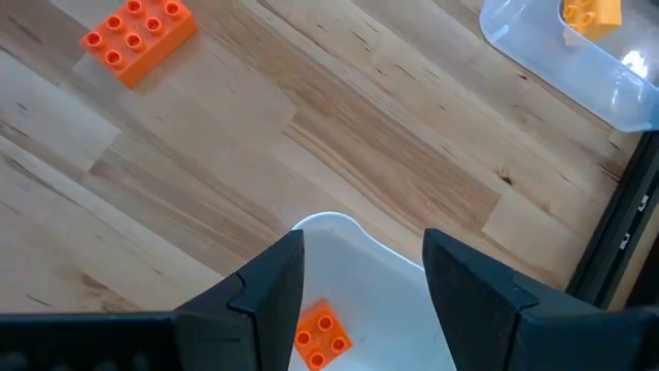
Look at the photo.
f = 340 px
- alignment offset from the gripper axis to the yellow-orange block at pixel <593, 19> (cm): 18.8 to the right, 8.8 up
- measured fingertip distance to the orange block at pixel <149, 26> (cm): 20.5
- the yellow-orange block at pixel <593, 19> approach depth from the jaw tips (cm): 18.9
